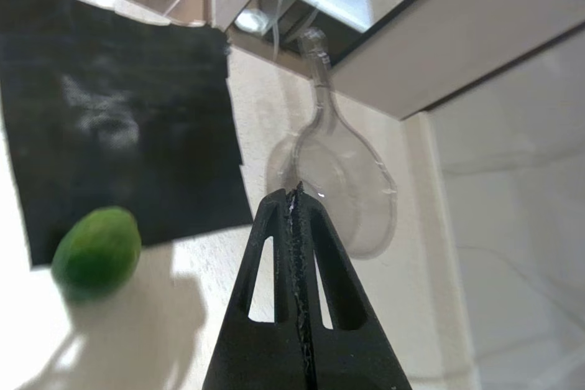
the lime camera distance: 0.32 meters.
the lime width, estimated: 0.08 meters.
